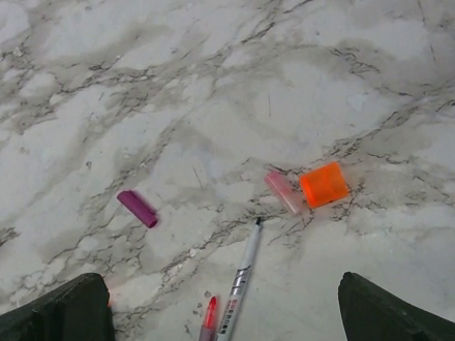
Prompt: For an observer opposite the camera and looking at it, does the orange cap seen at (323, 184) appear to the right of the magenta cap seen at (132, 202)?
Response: no

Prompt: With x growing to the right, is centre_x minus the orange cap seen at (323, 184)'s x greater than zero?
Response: no

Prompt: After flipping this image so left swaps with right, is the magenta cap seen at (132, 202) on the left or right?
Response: right

